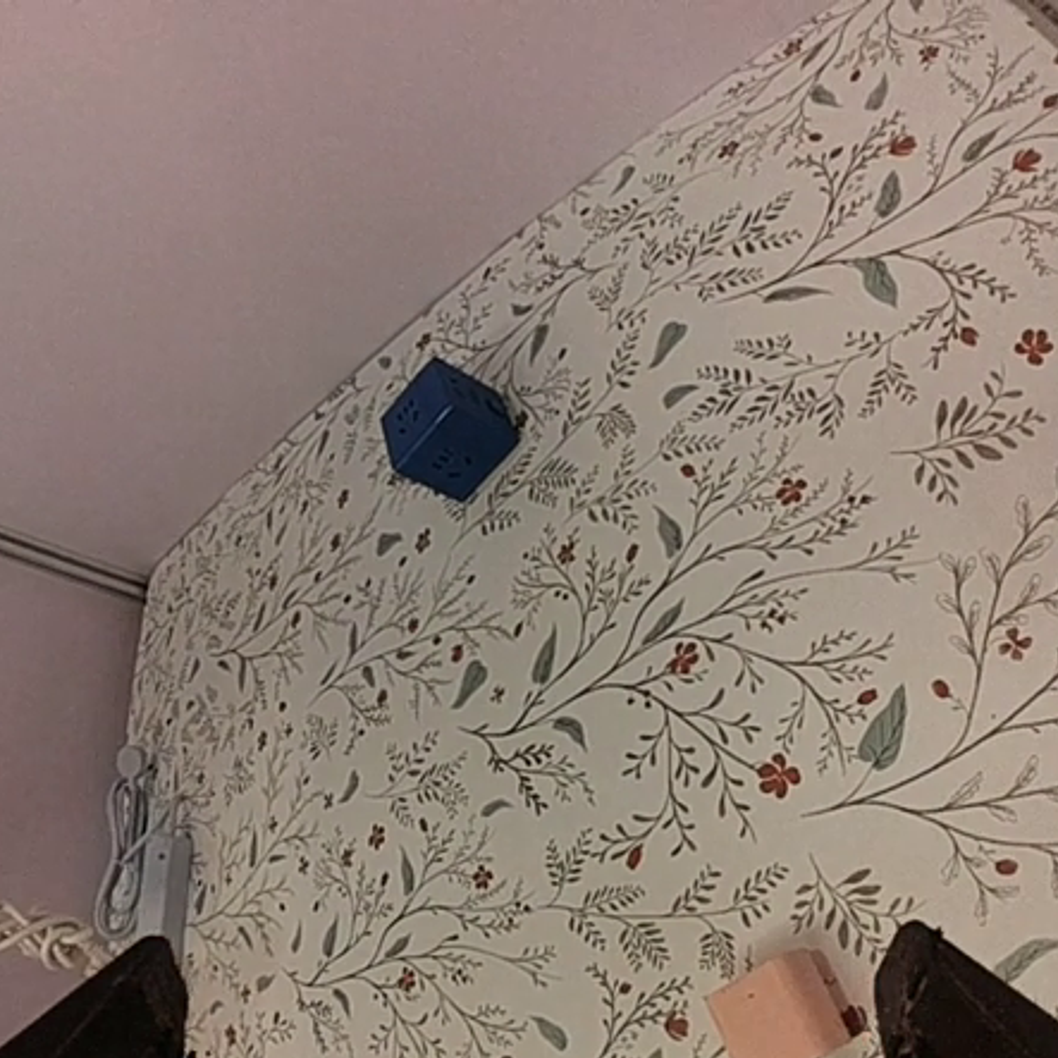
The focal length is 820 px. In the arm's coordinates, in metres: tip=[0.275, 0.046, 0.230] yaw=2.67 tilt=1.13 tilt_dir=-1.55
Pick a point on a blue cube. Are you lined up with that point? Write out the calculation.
Blue cube: at (452, 431)
Where the gripper would land, going straight down: (986, 924)
Offset right in the picture: about -0.229 m
Offset up in the picture: about 0.306 m
Picture right, in the arm's axes = (cos(yaw), sin(yaw)) = (cos(2.67), sin(2.67)) = (-0.891, 0.454)
Picture up, in the arm's axes = (-sin(yaw), cos(yaw)) = (-0.454, -0.891)
Move = offset right * picture right + offset up * picture up = -0.229 * (-0.891, 0.454) + 0.306 * (-0.454, -0.891) = (0.065, -0.377) m
New position = tip + move = (0.275, 0.046) + (0.065, -0.377) = (0.340, -0.331) m
Distance to move = sqrt(0.065^2 + (-0.377)^2) = 0.383 m
Lined up (within 0.02 m)? 0.383 >= 0.02, so no
